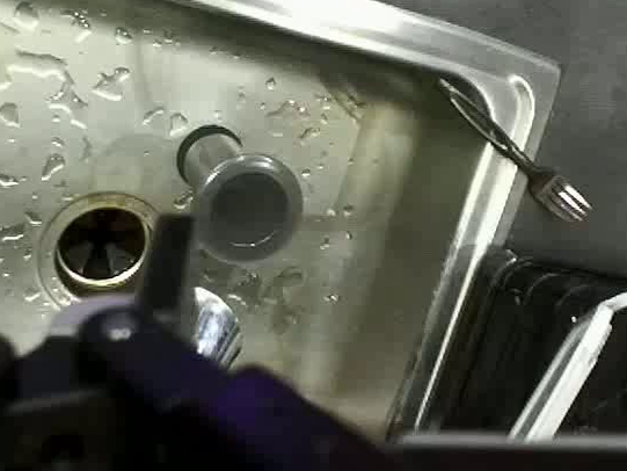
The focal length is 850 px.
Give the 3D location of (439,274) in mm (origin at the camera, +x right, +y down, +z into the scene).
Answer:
(98, 29, 674)

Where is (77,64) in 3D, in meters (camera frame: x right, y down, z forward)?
(-0.184, -0.133, 0.646)

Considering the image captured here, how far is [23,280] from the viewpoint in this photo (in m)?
0.691

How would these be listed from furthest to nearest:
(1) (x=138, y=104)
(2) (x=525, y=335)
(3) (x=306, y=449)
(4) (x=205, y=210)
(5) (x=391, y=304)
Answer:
1. (5) (x=391, y=304)
2. (1) (x=138, y=104)
3. (2) (x=525, y=335)
4. (4) (x=205, y=210)
5. (3) (x=306, y=449)

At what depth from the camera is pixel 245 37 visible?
68.1 centimetres

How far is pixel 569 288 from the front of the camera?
616mm

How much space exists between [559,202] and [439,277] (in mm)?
109

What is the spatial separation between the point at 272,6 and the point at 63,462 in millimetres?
466

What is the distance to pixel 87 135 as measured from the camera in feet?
2.192

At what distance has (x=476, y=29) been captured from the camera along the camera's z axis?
2.009 feet

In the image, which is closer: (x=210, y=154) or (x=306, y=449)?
(x=306, y=449)

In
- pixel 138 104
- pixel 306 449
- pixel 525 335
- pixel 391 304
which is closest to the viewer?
pixel 306 449

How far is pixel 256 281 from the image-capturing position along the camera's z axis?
758mm

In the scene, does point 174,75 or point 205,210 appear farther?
point 174,75

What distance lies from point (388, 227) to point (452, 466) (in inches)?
25.94

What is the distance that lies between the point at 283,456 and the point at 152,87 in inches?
24.29

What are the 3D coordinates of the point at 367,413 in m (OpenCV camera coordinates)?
(0.045, 0.150, 0.738)

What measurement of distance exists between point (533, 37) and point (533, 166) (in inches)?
3.79

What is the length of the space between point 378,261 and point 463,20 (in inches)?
9.36

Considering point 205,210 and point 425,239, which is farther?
point 425,239

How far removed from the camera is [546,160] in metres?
0.668

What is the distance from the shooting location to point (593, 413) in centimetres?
70.2

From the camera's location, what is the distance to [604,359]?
671 mm
